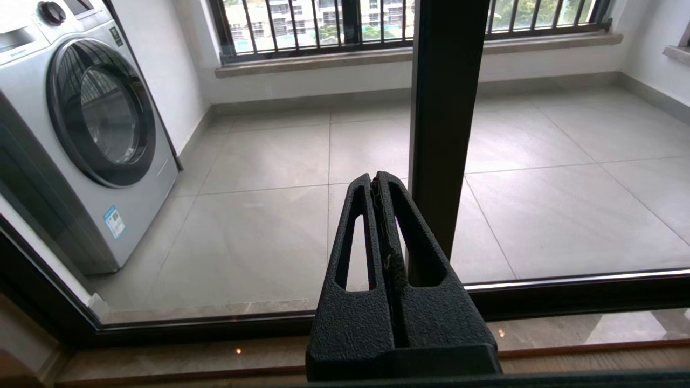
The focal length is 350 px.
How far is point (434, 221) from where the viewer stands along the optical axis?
71.9 centimetres

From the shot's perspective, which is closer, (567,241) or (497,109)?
(567,241)

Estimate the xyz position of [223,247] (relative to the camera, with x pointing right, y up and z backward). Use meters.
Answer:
(-0.446, -0.195, -1.299)

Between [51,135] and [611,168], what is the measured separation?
200.0cm

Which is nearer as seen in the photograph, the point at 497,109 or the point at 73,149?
the point at 73,149

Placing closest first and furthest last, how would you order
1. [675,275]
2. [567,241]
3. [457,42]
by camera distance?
[457,42]
[675,275]
[567,241]

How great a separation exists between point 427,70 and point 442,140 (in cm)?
12.8

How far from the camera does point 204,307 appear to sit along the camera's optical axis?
3.608 ft

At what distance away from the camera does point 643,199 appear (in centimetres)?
131.0

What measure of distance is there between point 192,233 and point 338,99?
1175 mm

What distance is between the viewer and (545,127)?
1.741 meters

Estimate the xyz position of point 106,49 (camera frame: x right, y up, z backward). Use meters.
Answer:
(-0.775, 0.477, -1.132)

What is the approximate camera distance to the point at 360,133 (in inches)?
72.47

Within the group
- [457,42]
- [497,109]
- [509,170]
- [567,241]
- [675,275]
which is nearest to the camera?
[457,42]

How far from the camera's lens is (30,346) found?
860mm

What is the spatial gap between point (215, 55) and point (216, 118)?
346 mm

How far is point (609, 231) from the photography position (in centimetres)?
121.4

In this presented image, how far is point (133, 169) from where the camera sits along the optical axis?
1.242 metres

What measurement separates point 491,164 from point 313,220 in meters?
0.851

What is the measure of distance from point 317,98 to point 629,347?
1792 millimetres

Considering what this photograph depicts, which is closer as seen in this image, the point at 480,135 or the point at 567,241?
the point at 567,241

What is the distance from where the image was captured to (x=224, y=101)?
2.082m

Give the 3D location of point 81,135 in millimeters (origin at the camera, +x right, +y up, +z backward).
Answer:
(-763, 175, -1007)
